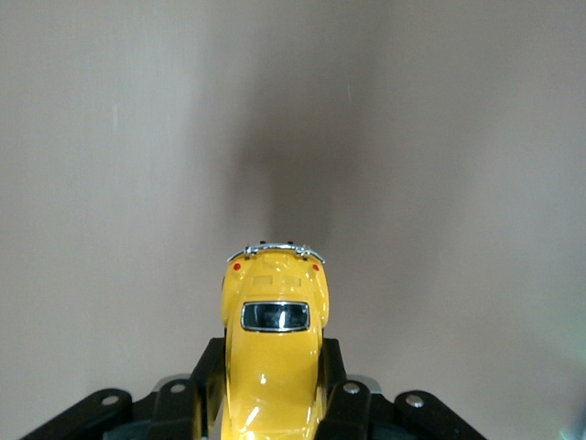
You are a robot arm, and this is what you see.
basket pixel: not in frame
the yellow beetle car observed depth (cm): 12.8
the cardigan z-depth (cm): cardigan not found
